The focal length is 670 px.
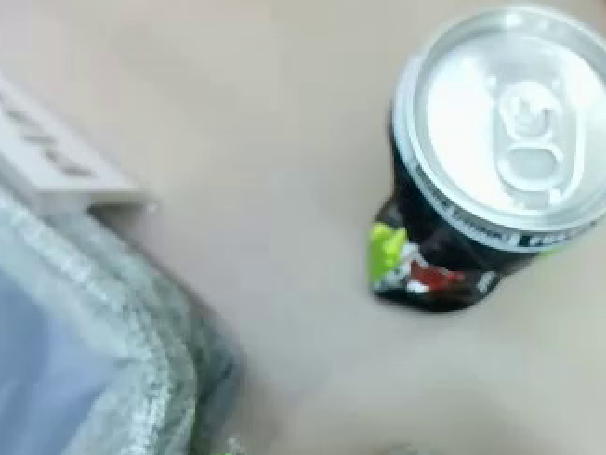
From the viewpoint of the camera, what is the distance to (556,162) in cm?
13.7

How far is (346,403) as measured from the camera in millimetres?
249

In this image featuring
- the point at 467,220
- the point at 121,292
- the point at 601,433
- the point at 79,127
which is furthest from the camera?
the point at 79,127

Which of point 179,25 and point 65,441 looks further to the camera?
point 179,25

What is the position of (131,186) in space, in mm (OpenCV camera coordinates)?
(-67, -16, 255)

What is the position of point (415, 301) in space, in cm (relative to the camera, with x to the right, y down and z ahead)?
(4.0, 2.6, 23.6)

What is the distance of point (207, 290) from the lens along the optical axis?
259 mm

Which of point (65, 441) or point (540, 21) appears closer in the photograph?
point (540, 21)

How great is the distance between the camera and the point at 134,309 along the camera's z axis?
0.158m

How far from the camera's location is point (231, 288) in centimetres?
25.9

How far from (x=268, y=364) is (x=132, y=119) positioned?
115 mm

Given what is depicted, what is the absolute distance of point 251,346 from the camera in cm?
25.4

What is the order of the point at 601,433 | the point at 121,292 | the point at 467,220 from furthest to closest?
the point at 601,433, the point at 121,292, the point at 467,220

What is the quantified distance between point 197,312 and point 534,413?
136mm

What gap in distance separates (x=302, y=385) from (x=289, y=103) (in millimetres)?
113

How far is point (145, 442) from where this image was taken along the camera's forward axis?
0.154 meters

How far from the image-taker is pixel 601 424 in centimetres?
24.3

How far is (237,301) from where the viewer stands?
25.8cm

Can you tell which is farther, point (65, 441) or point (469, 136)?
point (65, 441)

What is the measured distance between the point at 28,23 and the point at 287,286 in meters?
0.172

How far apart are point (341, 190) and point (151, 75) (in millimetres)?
95

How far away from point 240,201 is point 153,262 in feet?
0.138

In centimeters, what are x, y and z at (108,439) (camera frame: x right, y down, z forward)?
(-7.5, 7.7, 23.9)
